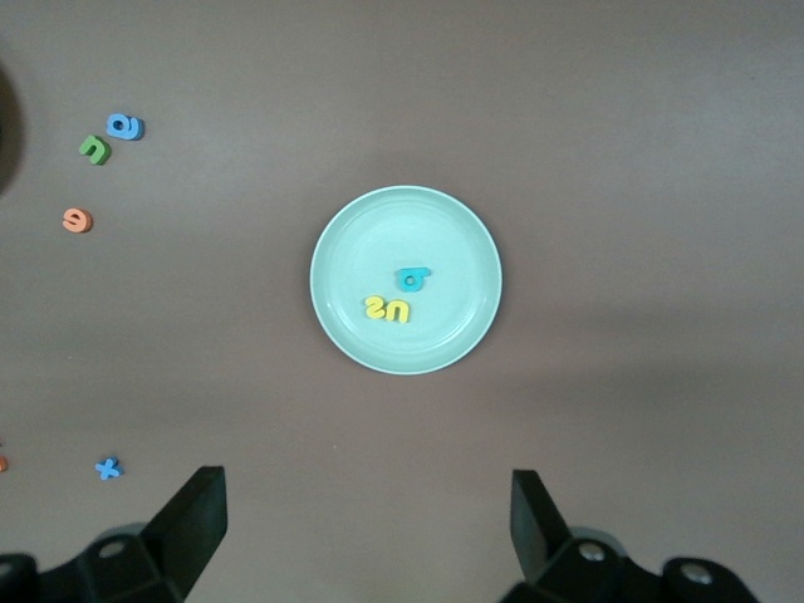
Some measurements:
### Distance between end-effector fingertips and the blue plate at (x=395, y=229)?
Estimated at 376 mm.

